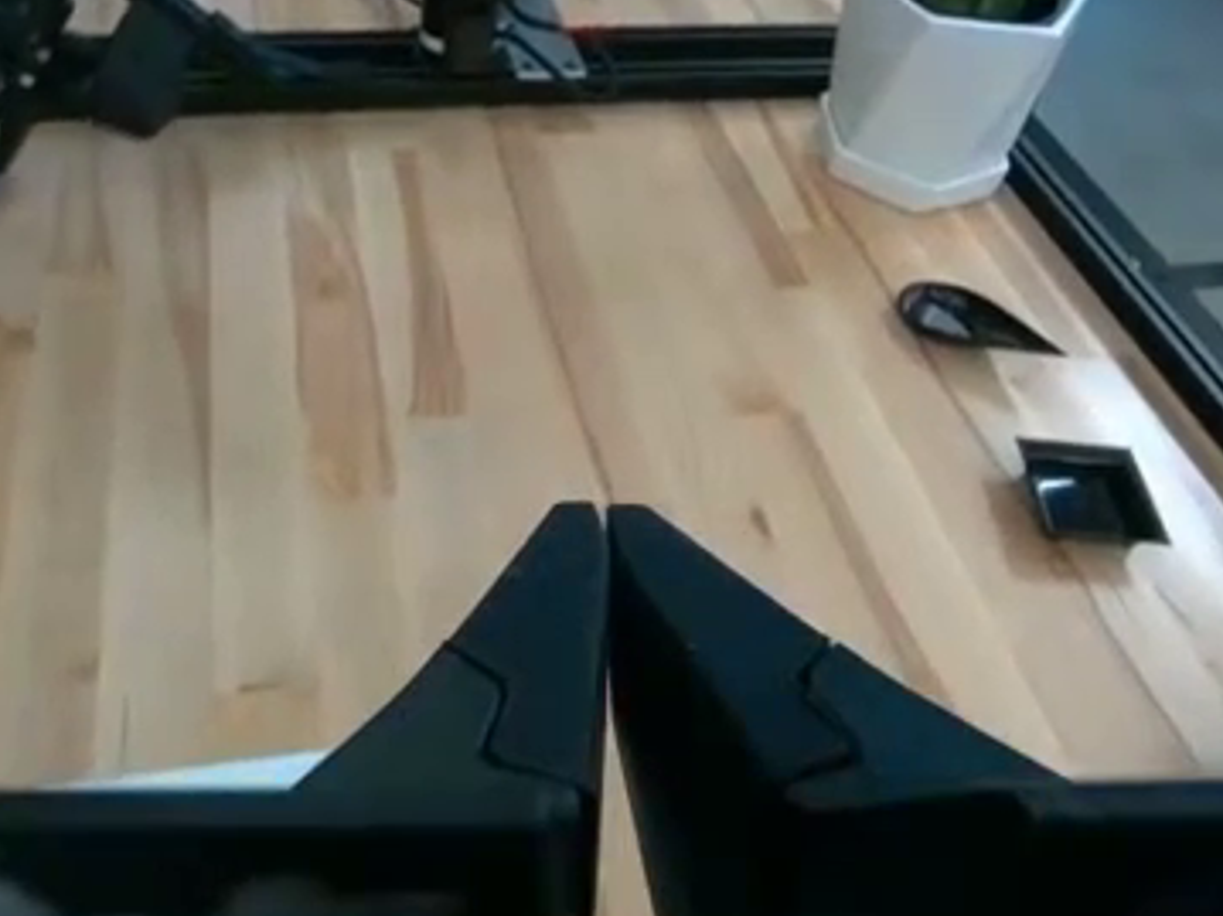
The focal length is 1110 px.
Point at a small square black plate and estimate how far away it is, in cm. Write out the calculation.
Pixel: (1085, 485)
Endpoints: (1026, 487), (1148, 498)
Size in pixels = √((1148 − 1026)² + (498 − 487)²) = 122 px
Physical size ≈ 6.3 cm
Depth = focal length × physical size ÷ size in pixels = 1110 × 6.3 ÷ 122 = 57.3 cm
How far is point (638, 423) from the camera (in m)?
0.579
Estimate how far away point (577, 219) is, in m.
0.697
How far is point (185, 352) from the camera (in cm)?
58.7
